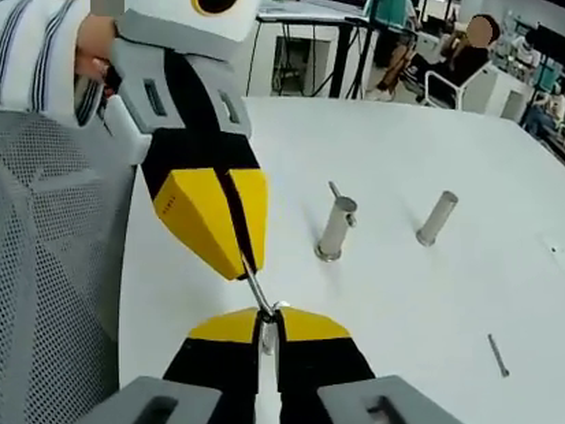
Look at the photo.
Q1. How much larger is the depth of the point at [411, 127] than that of the point at [38, 297]? Roughly is fine. Say it as you would aloud.
A1. Thirty-seven centimetres

Q2. What depth would a depth sensor at the camera report for the point at [296, 129]? Roughly is fine. Say it as you would aloud.
A2. Forty-four centimetres

Q3. Out of the point at [233, 218] and the point at [469, 364], which is closer in?
A3. The point at [233, 218]

